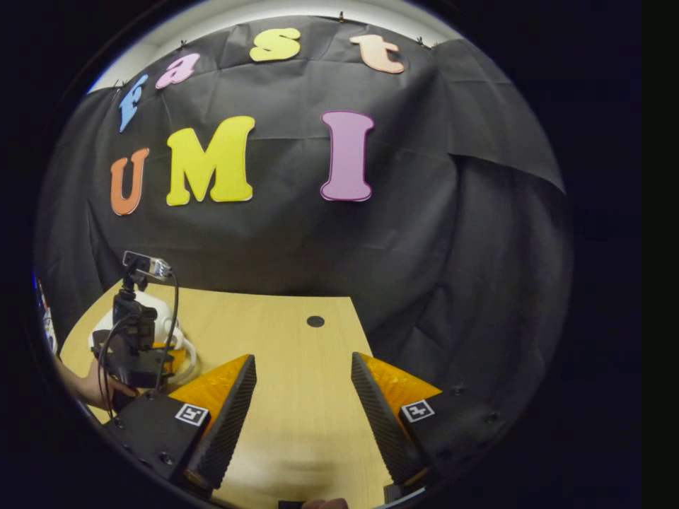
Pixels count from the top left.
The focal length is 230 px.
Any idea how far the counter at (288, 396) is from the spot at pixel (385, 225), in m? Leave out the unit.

0.643

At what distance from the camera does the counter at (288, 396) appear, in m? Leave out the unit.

0.420

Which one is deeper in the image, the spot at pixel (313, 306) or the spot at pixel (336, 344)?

spot at pixel (313, 306)

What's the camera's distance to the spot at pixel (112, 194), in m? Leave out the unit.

0.577

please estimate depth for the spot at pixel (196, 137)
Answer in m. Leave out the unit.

0.575

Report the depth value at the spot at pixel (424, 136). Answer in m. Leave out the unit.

0.677

